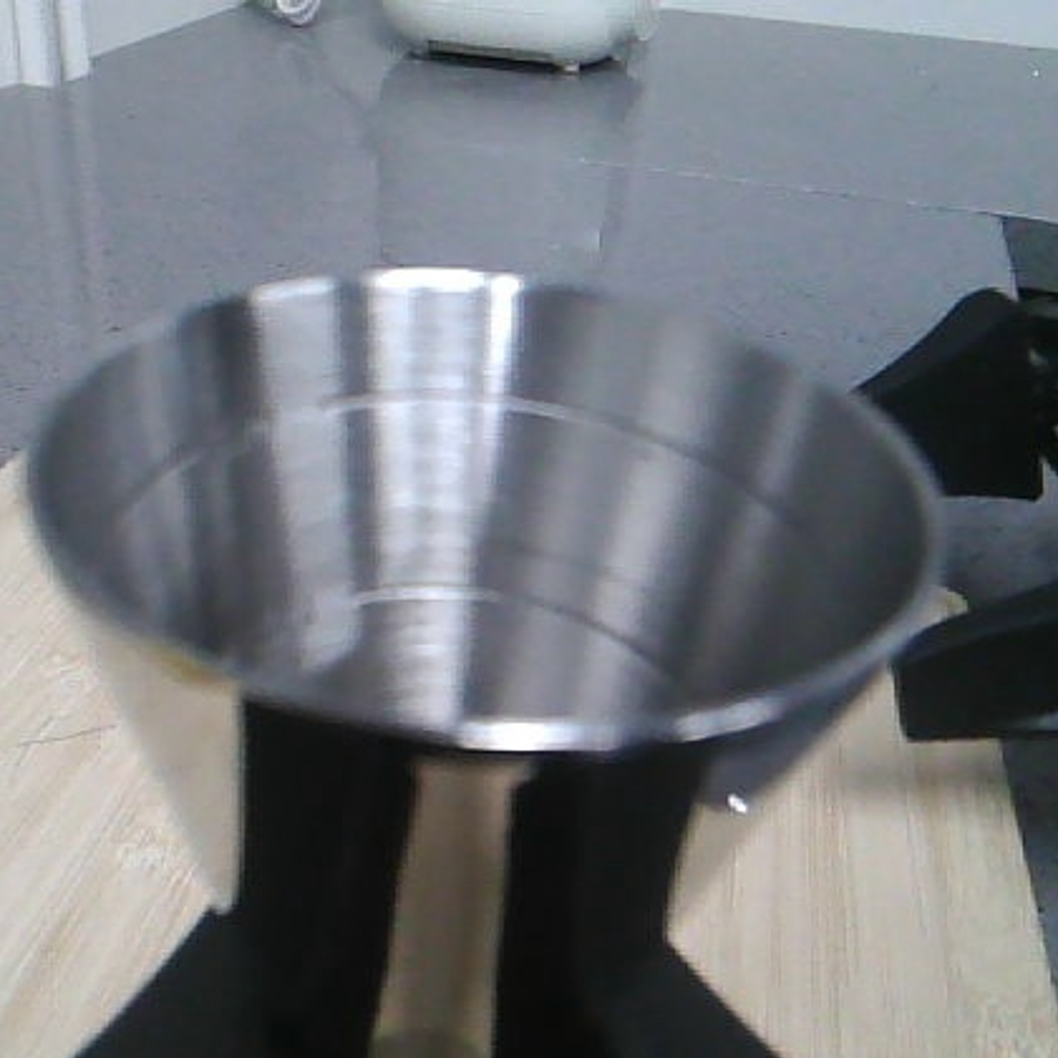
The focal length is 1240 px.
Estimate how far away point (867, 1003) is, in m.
0.224
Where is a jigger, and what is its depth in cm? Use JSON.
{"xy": [464, 573], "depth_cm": 10.7}
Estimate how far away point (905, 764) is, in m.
0.279
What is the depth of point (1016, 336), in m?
0.303
